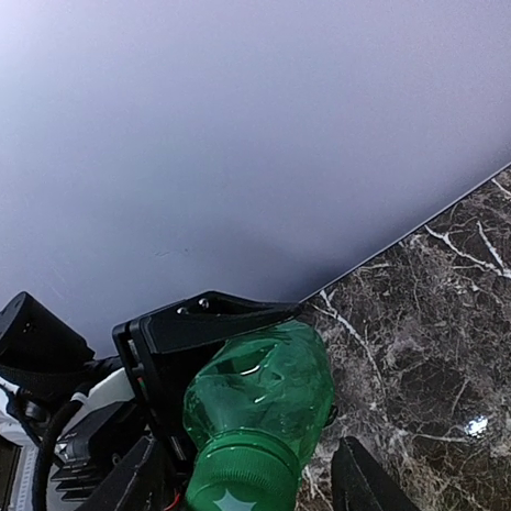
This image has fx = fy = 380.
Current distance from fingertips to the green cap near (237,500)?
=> Around 1.5 cm, I'd say.
